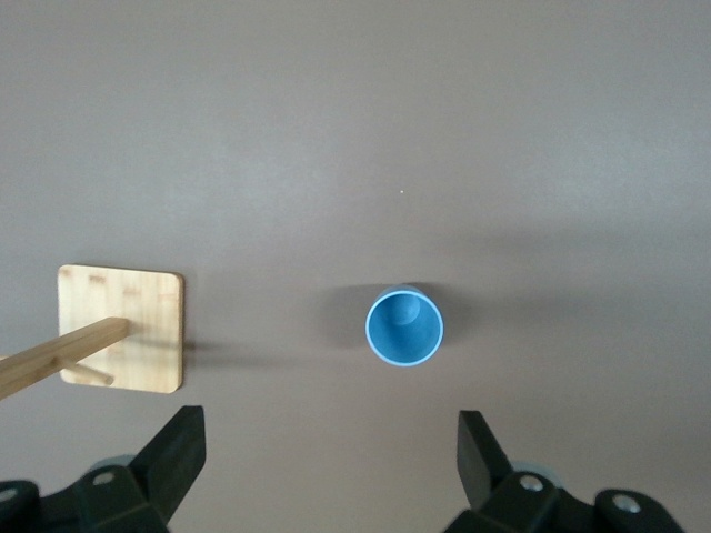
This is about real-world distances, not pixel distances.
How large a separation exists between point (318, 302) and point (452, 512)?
1.114 feet

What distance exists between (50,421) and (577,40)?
83.5cm

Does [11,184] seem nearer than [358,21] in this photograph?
No

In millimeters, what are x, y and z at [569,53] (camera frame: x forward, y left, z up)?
(493, -243, 251)

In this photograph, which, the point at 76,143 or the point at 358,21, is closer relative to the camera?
the point at 358,21

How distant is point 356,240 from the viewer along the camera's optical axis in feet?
1.758

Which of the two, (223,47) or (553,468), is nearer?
(223,47)

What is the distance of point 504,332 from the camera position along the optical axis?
0.542 m

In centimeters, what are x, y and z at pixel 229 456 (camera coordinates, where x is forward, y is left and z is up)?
(58.6, 17.7, -25.4)

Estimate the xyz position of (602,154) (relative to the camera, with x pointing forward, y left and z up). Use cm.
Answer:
(50.7, -28.9, 13.8)

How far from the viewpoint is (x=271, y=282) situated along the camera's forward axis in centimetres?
54.9

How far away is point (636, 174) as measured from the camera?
0.508 metres

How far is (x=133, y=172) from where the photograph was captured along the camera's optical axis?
0.539m

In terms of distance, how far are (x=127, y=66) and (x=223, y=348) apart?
0.370 metres

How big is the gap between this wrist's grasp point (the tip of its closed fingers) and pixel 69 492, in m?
0.085

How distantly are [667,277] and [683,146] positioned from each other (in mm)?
156

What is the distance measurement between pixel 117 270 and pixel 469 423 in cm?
53.6

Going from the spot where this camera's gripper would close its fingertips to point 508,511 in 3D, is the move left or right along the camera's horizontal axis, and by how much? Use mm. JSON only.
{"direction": "right", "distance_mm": 44}

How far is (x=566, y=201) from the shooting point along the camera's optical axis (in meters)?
0.516

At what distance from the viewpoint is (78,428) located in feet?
1.941

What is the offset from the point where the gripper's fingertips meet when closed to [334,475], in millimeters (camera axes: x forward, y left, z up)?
(417, 22, -215)

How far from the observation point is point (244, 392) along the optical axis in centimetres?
57.2

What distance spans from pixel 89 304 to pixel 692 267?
75.8cm

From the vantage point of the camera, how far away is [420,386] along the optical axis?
0.558m

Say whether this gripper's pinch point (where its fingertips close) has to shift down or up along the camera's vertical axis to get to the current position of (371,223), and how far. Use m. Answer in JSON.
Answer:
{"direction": "up", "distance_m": 0.121}
